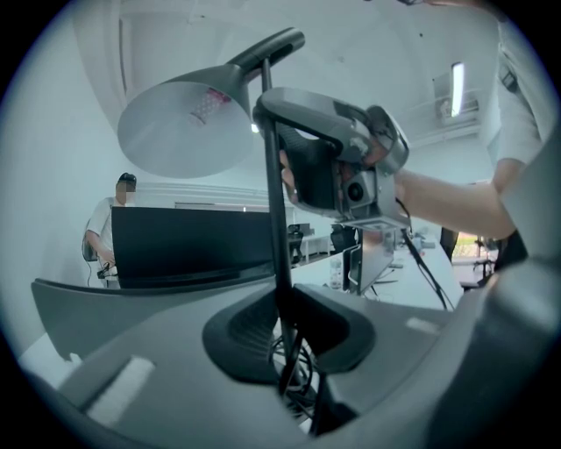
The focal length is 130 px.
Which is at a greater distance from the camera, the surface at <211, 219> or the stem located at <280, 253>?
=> surface at <211, 219>
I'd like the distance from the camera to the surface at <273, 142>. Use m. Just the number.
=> 0.100
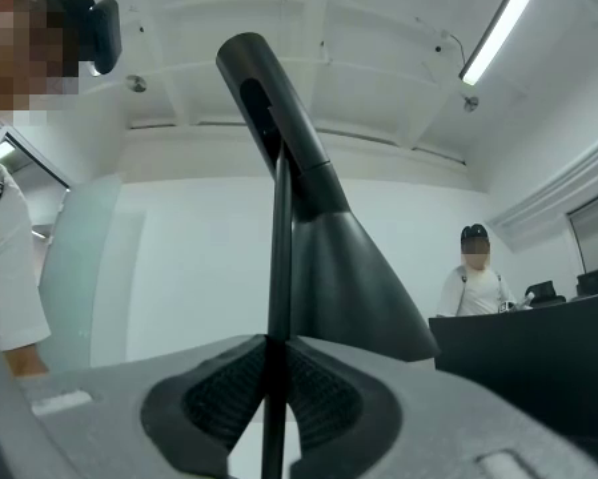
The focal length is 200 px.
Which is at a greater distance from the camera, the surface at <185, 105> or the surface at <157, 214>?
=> surface at <185, 105>
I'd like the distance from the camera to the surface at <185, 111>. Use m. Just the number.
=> 2.072
